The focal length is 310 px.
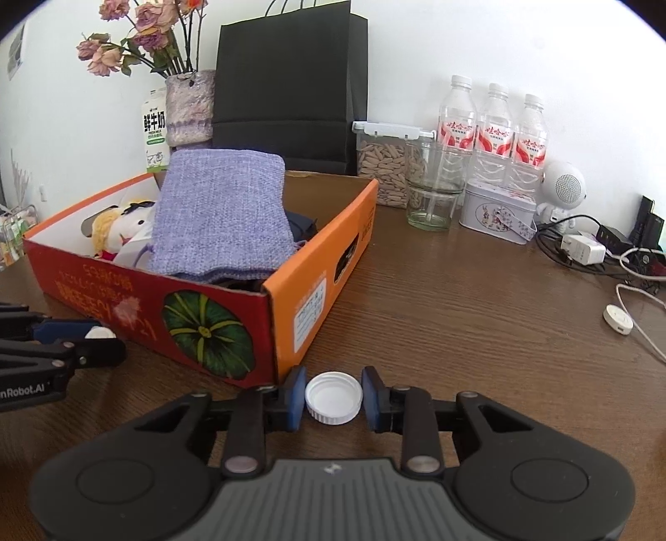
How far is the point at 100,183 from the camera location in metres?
0.797

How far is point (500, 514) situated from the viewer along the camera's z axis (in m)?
0.037

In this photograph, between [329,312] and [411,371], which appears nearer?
[411,371]

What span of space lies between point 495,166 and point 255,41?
44.3 cm

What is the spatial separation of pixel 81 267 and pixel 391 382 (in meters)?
0.218

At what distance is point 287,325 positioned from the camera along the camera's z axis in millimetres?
145

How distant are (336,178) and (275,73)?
0.258 meters

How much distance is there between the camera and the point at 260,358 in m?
0.144

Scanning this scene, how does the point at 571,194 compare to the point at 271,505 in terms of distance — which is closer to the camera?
the point at 271,505

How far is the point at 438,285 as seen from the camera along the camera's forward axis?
27.3cm

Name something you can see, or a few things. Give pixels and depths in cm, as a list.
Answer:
- white bottle cap [333, 398]: 14.7 cm

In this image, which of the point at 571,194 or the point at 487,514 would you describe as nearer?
the point at 487,514

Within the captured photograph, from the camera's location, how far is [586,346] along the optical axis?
0.202m

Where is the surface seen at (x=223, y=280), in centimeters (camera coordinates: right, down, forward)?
(-6.1, -1.1, 16.4)

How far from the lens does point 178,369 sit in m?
0.175

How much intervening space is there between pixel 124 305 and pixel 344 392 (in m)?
0.143

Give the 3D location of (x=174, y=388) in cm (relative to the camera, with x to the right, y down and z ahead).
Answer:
(-9.5, 5.3, 16.3)

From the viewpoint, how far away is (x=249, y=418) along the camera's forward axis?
0.249ft
